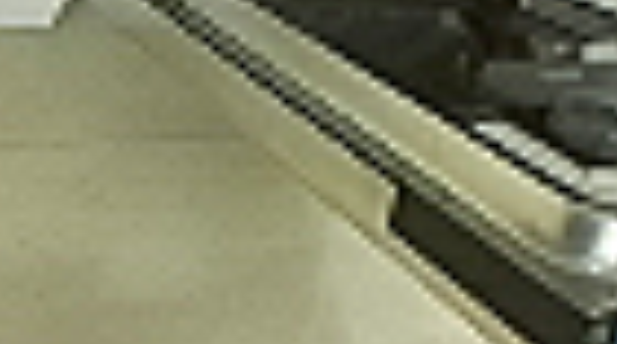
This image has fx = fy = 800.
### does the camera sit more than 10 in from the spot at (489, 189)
Yes

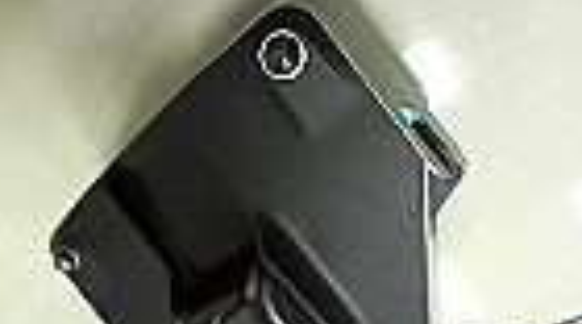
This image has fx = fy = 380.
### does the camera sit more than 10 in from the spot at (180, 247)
Yes

